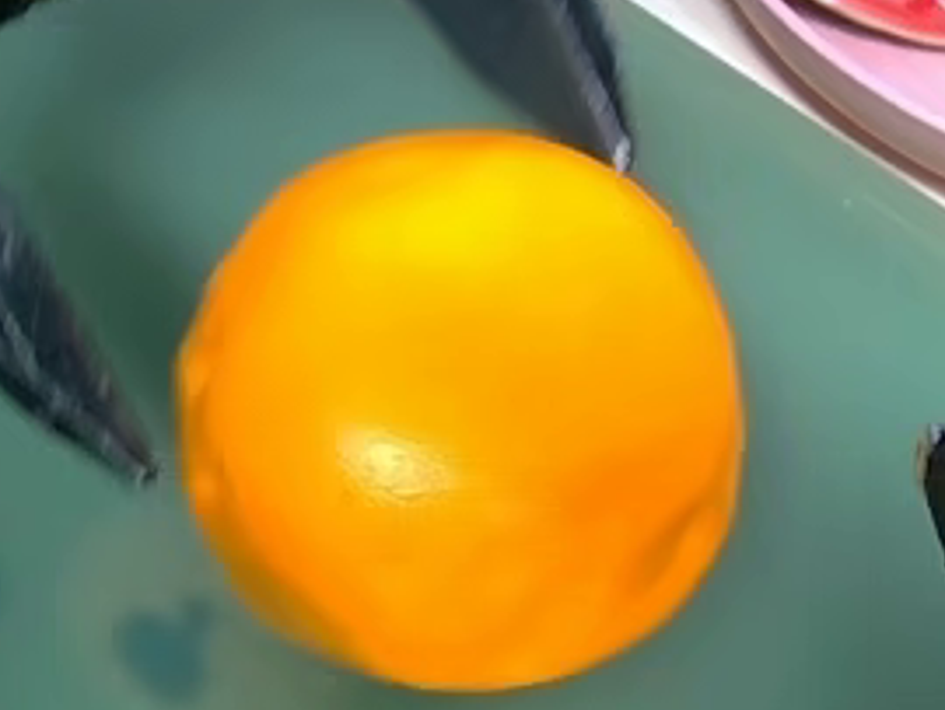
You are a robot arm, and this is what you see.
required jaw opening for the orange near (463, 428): 6.7 cm
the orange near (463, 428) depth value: 15.3 cm
